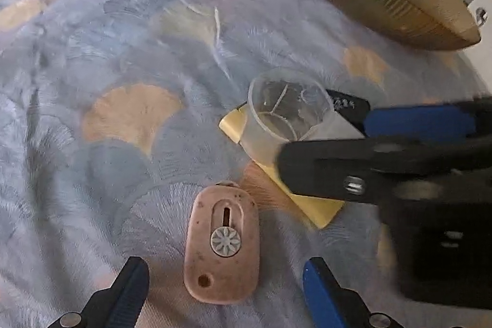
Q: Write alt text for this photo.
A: A robot gripper hovers over a grey patterned cloth with several small items on it.
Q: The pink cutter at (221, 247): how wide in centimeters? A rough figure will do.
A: Approximately 3 cm.
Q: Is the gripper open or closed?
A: It's open.
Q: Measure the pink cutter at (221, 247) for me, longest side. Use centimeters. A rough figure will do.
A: Approximately 6 cm.
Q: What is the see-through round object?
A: It is a small clear plastic cup.
